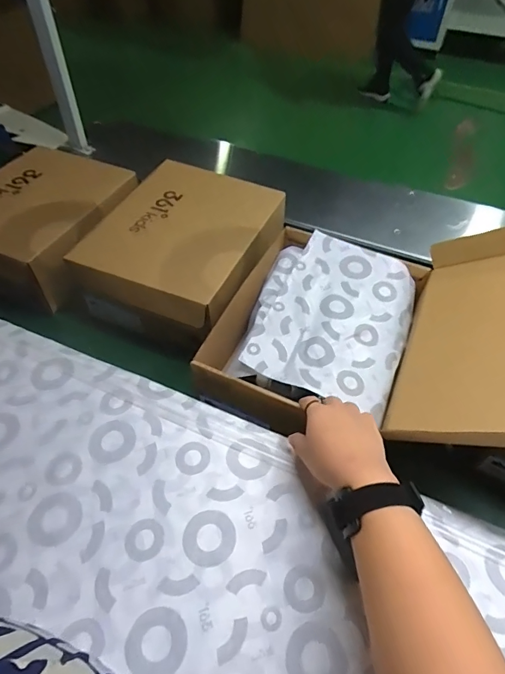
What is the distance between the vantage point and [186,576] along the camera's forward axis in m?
0.366

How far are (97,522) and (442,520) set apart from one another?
1.074 feet

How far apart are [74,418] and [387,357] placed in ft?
1.250

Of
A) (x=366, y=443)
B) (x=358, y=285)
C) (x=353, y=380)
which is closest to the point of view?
(x=366, y=443)

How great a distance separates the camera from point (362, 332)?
0.563 metres

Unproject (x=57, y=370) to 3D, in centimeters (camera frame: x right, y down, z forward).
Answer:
(-22.3, 3.8, 48.3)

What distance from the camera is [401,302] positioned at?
1.957ft

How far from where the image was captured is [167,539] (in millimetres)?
384

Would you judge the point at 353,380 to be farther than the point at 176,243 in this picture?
No

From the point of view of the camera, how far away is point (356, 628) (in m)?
0.343

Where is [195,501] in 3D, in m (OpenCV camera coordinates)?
(-0.055, 0.159, 0.406)

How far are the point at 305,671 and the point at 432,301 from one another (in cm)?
48.4

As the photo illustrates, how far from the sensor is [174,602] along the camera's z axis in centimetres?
35.3

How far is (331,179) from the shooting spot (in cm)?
96.8

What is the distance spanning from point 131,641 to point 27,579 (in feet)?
0.330

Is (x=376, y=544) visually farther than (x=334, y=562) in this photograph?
No

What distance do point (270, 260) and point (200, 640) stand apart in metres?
0.478

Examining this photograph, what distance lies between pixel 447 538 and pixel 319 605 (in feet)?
0.453

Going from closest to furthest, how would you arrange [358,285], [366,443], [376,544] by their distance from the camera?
1. [376,544]
2. [366,443]
3. [358,285]

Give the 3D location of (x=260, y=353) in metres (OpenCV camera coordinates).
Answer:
(0.010, 0.021, 0.528)

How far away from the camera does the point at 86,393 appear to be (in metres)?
0.468

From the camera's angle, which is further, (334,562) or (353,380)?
(353,380)

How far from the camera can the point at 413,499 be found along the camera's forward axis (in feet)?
1.084
